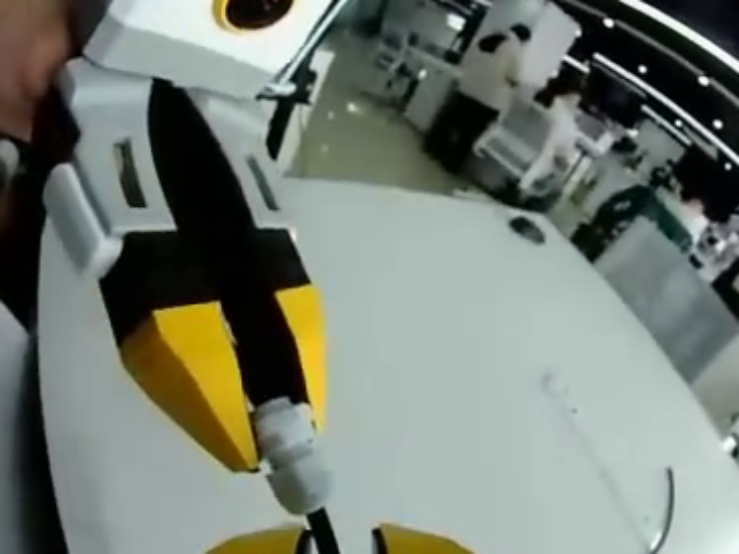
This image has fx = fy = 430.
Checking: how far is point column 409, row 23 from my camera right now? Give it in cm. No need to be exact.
465
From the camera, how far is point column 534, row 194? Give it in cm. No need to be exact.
285
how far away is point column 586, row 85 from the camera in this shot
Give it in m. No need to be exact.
2.97
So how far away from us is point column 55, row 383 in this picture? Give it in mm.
266
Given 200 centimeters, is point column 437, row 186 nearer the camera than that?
nope
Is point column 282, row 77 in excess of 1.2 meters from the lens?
nope
